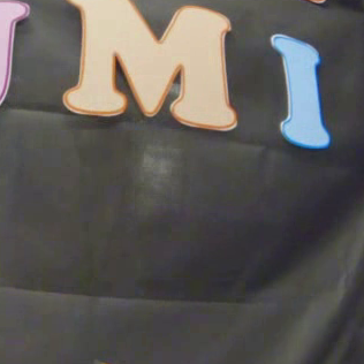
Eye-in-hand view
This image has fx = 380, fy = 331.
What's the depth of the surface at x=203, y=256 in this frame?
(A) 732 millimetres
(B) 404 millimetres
A
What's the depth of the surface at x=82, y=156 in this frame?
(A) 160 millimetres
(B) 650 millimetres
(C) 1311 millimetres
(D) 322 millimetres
B
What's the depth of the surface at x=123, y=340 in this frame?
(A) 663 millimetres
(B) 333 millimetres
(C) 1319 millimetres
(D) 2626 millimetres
A
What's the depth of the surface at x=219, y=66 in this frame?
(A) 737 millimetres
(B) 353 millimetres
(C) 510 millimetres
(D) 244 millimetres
A
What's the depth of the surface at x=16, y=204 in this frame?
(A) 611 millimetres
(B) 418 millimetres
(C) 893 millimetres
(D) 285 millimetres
A
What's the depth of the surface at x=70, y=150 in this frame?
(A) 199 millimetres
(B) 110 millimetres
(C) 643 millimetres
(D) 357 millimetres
C
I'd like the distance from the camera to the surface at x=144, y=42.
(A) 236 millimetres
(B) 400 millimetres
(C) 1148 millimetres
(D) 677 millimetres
D
